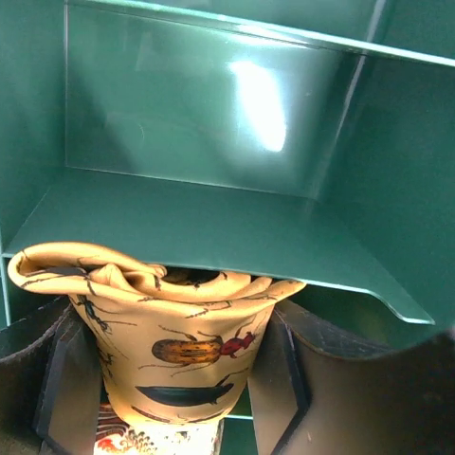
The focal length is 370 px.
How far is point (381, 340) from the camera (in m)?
0.114
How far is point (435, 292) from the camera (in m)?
0.097
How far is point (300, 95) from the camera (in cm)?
14.1
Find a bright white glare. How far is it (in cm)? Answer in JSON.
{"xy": [257, 84], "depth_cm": 13.9}
